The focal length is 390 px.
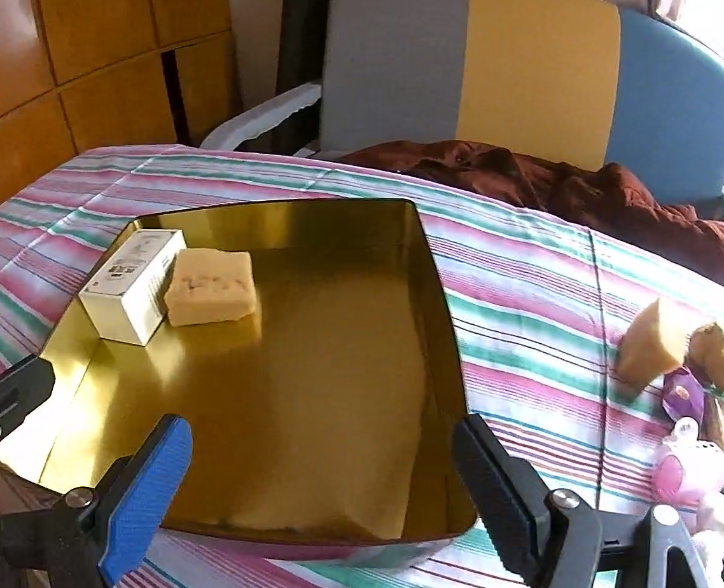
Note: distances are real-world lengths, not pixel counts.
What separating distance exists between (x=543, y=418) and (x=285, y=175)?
421mm

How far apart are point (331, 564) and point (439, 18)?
1.036 metres

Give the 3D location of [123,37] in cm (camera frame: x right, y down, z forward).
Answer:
(-64.0, -73.5, 76.5)

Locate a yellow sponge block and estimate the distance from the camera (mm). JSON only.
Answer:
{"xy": [212, 287], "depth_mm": 291}

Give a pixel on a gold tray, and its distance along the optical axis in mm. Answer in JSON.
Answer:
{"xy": [431, 271], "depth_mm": 274}

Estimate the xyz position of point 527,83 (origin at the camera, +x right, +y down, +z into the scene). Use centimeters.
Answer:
(40.0, -49.2, 76.4)

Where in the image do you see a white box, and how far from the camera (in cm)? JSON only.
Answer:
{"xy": [133, 283], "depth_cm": 25.8}

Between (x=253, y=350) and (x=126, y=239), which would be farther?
(x=126, y=239)

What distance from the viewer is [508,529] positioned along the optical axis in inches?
2.84

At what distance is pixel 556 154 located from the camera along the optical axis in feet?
2.674

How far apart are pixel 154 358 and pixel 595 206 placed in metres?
0.746

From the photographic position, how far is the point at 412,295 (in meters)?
0.321

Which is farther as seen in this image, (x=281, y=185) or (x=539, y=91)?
(x=539, y=91)

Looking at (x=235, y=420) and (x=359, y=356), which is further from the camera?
(x=359, y=356)

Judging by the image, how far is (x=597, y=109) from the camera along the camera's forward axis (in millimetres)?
723

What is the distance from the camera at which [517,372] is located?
0.267m

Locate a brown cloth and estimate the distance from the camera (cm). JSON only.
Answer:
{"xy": [572, 189], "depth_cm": 68.7}

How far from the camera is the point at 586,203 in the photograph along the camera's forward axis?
0.653 meters

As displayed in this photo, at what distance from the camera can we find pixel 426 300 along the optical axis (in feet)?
0.943

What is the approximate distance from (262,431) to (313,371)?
0.187ft

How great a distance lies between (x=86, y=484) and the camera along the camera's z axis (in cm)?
18.6
